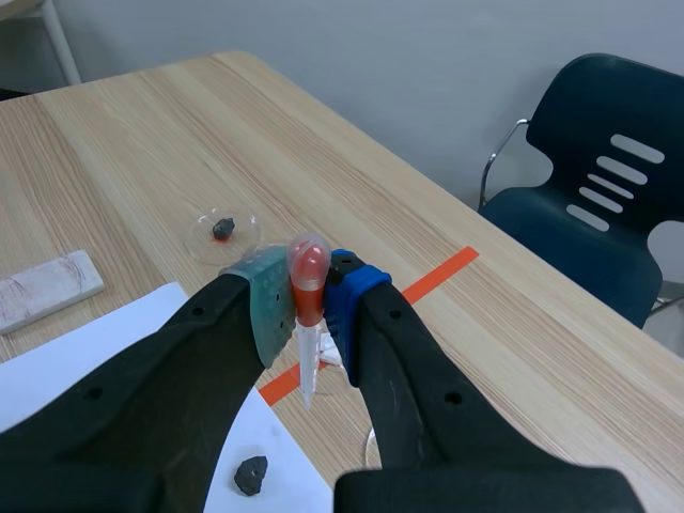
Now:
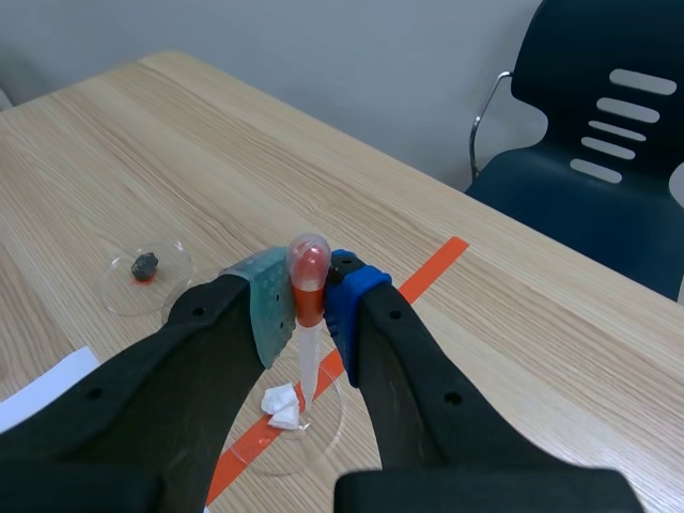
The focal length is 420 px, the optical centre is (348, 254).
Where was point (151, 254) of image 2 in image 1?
[231, 219]
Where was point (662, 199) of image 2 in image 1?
[639, 251]
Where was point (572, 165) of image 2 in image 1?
[568, 209]
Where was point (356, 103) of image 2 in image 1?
[387, 122]
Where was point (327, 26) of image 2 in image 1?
[375, 52]
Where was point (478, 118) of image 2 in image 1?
[494, 154]
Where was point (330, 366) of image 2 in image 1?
hidden
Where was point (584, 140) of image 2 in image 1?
[581, 189]
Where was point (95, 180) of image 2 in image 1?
[179, 152]
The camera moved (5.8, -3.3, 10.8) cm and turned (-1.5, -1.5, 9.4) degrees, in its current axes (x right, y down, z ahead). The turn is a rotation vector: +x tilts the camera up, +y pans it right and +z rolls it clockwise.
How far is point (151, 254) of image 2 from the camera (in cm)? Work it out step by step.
Match in image 1: (231, 219)
Lens distortion: small
With the camera's turn undone = (231, 219) rotated by (1.5, 1.5, -9.4) degrees = (238, 227)
Shift in x = 238 − 151 = 87 px
Pixels from centre = 238 − 348 = -110 px
Depth = (focal length × move right − pixels from centre × move ahead) ÷ shift = (420 × 5.8 − (-110) × 10.8) ÷ 87 = (2436 − (-1188)) ÷ 87 = 3624 ÷ 87 = 41.7 cm
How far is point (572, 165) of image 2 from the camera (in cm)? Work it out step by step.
Match in image 1: (568, 209)
Lens distortion: small
With the camera's turn undone = (568, 209) rotated by (1.5, 1.5, -9.4) degrees = (572, 160)
Shift in y = 160 − 165 = -5 px, too small to triangulate
Depth by eye ≈ 94.4 cm
